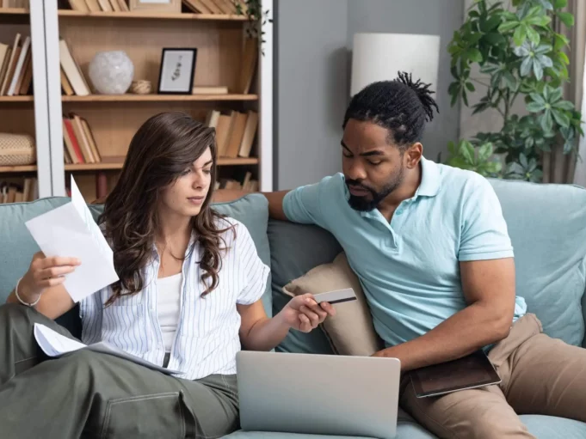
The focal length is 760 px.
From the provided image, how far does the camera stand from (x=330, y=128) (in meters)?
3.86

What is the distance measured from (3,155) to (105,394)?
7.25ft

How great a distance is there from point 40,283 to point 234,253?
477 millimetres

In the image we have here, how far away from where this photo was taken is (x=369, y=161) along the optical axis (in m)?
1.80

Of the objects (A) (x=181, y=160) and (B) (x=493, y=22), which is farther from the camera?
(B) (x=493, y=22)

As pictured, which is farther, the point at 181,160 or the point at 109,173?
the point at 109,173

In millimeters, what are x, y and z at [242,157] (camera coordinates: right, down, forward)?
(-250, -306, 3754)

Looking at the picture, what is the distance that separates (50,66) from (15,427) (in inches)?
90.2

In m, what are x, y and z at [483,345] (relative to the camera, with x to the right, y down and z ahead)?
(0.43, 0.29, 1.74)

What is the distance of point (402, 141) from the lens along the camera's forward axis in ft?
6.00

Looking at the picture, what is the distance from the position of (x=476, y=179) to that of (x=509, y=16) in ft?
5.54

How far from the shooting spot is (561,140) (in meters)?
3.45

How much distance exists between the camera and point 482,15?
11.2 feet

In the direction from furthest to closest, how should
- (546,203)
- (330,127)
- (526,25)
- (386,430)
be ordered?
(330,127), (526,25), (546,203), (386,430)

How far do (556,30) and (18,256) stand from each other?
2710mm

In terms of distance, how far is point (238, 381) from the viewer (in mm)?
1501

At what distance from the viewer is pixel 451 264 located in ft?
5.87

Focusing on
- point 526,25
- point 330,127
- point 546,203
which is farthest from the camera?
point 330,127

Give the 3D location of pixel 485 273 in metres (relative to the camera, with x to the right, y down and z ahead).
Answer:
(0.44, 0.12, 1.73)

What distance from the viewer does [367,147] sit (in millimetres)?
1792

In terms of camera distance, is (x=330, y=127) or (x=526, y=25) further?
(x=330, y=127)

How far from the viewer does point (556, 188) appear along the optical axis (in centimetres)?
204

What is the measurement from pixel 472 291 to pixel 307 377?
50cm
